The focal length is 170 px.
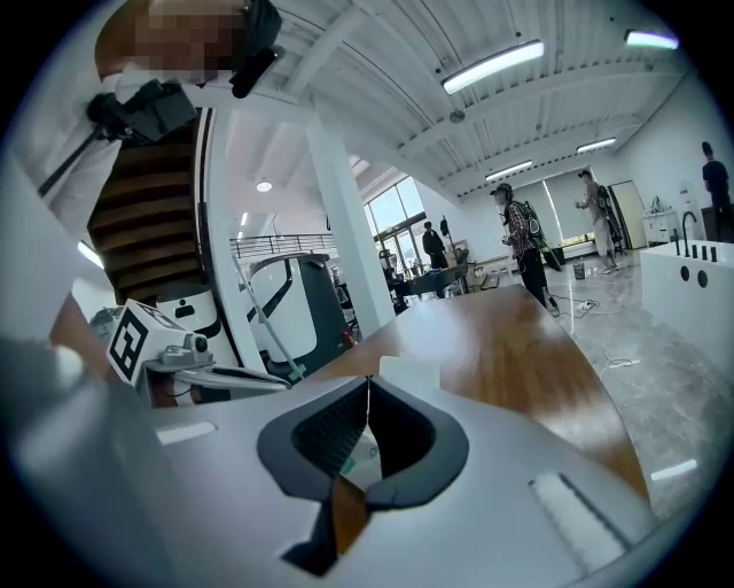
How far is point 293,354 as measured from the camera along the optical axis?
3.988ft

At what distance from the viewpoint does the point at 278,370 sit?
117.8 cm

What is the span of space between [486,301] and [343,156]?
154.5cm

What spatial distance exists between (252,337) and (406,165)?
319.2 cm

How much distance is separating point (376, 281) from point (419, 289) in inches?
20.33

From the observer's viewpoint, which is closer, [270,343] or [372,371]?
[372,371]

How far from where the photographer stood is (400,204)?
21.620 ft

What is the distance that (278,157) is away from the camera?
4.25 m

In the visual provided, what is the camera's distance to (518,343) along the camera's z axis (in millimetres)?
279

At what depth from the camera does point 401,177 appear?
20.791 ft

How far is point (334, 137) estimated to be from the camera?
1.25 metres

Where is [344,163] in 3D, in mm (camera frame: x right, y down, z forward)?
(-204, -1087, 1272)

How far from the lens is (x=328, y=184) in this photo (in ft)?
4.11

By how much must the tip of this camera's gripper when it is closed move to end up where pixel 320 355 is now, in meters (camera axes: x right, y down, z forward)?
(-0.379, 0.459, 1.209)

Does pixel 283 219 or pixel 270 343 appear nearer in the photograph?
pixel 270 343

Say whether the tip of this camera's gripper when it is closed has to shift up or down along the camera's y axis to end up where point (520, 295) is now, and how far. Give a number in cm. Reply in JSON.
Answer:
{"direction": "up", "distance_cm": 3.7}

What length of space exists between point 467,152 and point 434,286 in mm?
3205

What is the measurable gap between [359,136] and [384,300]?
1.96 m

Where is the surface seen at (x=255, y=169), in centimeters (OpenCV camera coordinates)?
(-370.7, -399.0, 436.4)

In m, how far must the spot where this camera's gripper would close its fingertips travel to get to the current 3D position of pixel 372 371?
0.32

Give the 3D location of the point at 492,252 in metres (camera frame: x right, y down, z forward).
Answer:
(3.823, -1.218, 4.619)

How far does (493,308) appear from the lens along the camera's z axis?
0.52 meters

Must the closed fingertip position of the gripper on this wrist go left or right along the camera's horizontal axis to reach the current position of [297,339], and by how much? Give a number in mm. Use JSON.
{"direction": "left", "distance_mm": 538}

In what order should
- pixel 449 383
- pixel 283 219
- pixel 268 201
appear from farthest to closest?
pixel 283 219 > pixel 268 201 > pixel 449 383

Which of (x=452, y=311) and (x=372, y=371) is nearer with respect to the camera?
(x=372, y=371)

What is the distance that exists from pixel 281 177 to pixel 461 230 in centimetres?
661.4

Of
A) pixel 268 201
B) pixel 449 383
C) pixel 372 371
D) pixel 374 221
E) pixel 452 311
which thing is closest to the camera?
pixel 449 383
